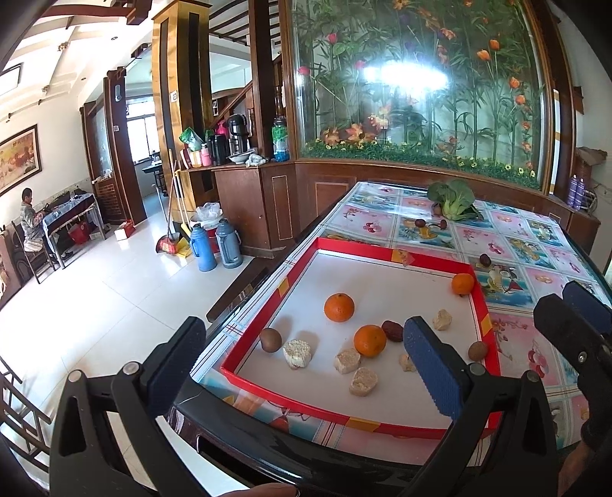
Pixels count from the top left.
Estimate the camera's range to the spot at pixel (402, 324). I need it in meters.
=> 0.25
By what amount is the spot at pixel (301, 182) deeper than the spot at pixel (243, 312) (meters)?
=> 1.28
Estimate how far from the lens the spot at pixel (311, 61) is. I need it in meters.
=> 1.17
